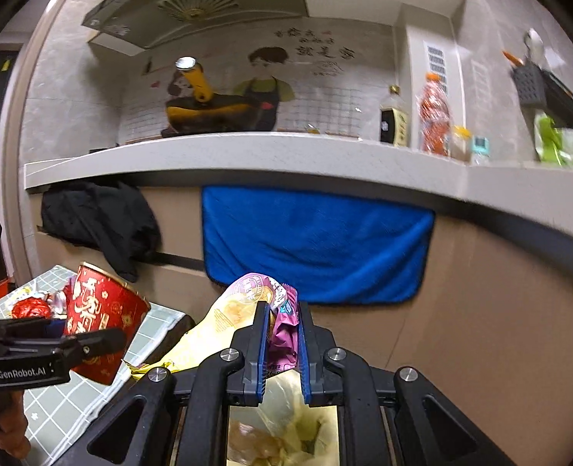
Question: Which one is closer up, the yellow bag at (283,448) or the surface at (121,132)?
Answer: yellow bag at (283,448)

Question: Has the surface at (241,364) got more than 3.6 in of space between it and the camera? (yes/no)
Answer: no

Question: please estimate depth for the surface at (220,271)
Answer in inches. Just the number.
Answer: 15.0

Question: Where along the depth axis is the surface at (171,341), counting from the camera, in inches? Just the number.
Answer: 14.2

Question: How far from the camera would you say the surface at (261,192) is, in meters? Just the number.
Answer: 0.343

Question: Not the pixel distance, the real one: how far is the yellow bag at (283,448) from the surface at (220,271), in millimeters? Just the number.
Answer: 297

